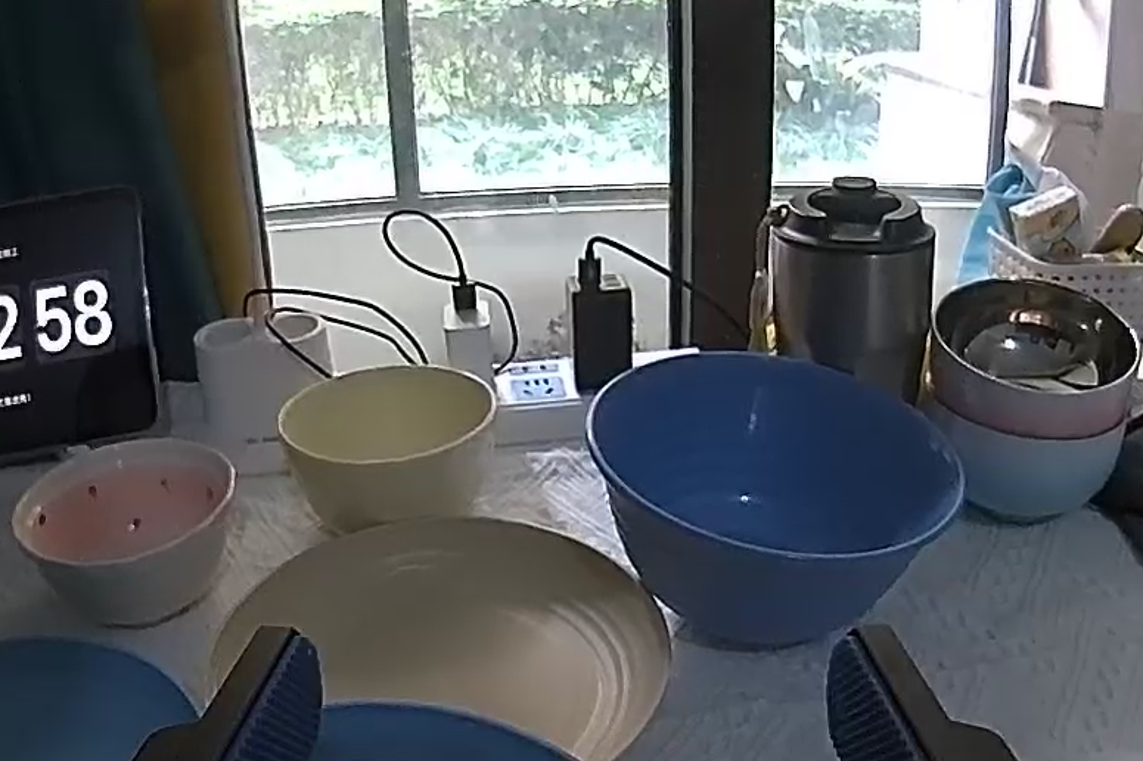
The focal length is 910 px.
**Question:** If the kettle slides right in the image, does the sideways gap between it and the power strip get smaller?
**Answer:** No.

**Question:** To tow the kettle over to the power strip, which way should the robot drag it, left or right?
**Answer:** Left.

